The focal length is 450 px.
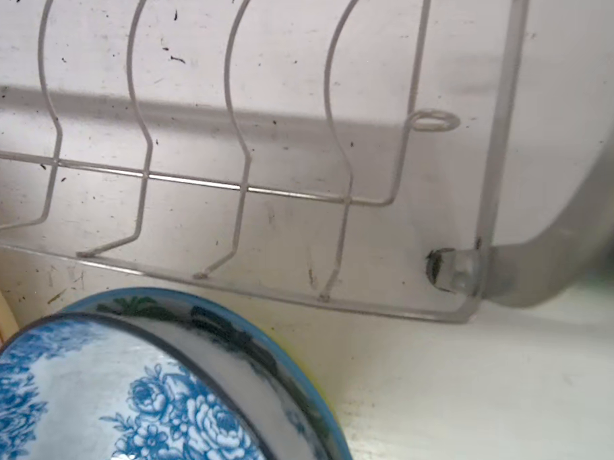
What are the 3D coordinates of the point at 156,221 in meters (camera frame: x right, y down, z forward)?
(-0.067, -0.003, 0.197)

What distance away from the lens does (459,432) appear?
0.184 m

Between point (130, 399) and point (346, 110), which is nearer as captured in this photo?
point (130, 399)

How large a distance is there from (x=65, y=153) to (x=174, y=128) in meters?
0.054

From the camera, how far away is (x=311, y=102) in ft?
0.618

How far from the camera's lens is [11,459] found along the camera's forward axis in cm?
13.3

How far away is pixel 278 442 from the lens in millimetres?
89

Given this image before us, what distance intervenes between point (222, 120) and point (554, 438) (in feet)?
0.589

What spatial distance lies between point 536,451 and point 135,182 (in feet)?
0.641

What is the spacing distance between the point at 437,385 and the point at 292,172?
101mm

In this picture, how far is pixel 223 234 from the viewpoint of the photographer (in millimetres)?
194

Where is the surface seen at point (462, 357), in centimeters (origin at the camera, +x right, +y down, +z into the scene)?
(6.2, 4.9, 18.4)

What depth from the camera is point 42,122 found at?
0.204m

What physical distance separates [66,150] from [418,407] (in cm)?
18.6

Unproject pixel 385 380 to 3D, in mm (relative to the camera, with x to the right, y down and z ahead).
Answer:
(32, 59, 187)

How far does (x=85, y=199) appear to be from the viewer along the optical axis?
7.93 inches

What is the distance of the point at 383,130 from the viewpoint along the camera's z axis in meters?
0.186

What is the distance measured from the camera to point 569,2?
0.180m

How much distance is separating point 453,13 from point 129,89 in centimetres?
13.5
